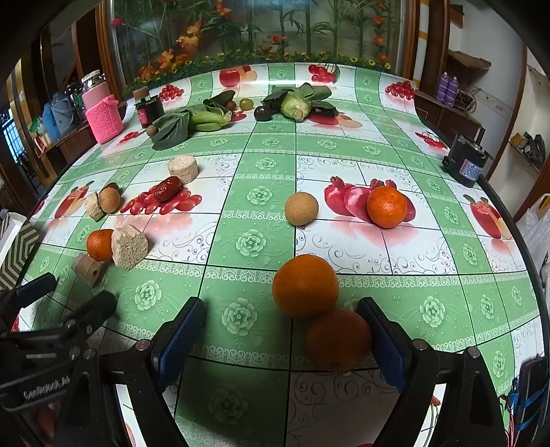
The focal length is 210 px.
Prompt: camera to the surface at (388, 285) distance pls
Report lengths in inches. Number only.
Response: 5

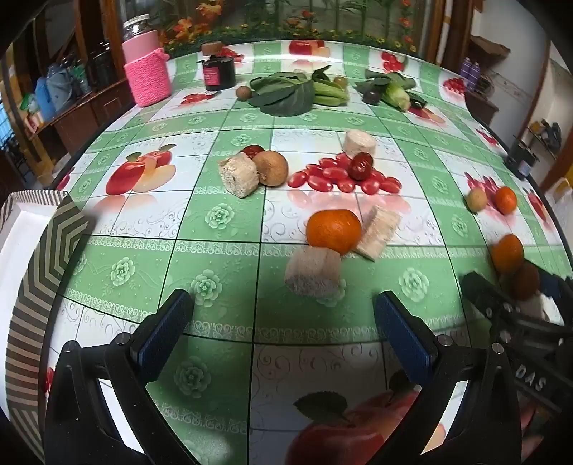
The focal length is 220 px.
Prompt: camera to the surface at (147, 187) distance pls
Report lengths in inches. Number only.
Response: 7

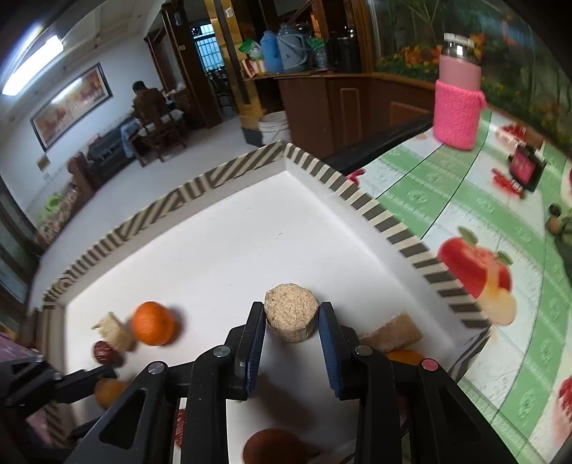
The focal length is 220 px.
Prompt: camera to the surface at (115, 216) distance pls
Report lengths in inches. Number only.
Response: 75

